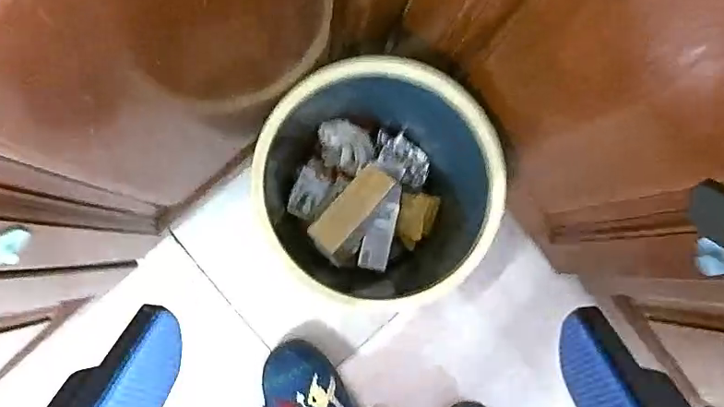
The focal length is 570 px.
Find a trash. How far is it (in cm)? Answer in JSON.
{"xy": [416, 210], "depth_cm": 70.8}
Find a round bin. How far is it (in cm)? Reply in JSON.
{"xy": [375, 89], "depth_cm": 58.6}
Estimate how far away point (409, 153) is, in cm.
69.9
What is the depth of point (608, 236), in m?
0.544
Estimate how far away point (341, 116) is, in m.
0.652
